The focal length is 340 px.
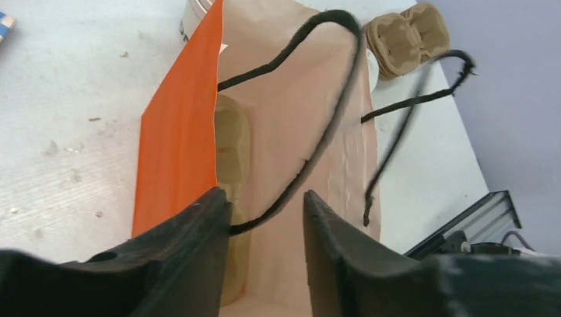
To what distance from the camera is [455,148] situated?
0.727 metres

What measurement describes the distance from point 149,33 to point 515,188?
0.808 metres

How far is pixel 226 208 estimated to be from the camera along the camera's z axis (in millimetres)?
134

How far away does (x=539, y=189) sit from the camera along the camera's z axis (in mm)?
722

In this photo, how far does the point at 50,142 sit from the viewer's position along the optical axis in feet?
1.181

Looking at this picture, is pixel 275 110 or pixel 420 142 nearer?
pixel 275 110

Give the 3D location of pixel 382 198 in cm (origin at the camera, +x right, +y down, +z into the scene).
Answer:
(17.7, 7.0, 58.9)

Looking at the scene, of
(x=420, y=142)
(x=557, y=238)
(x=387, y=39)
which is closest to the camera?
(x=387, y=39)

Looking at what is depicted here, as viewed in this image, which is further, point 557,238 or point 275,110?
point 557,238

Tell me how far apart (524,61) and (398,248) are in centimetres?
46.5

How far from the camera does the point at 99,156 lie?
38.2cm

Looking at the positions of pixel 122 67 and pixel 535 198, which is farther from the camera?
pixel 535 198

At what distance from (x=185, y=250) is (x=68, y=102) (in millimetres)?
377

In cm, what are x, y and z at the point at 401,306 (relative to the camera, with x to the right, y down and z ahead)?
(1.3, 1.7, 3.8)

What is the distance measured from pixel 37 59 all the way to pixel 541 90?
84.9 cm

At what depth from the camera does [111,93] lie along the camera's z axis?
0.401m

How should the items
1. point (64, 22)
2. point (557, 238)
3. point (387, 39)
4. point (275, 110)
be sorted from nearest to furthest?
point (275, 110)
point (64, 22)
point (387, 39)
point (557, 238)

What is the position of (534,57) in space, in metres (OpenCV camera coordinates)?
(0.502, -0.199, 0.665)

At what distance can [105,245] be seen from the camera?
0.367 meters

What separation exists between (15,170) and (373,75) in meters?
0.494

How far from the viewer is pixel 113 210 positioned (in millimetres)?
378

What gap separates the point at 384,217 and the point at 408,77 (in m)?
0.305

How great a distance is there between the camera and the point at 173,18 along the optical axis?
0.459 meters
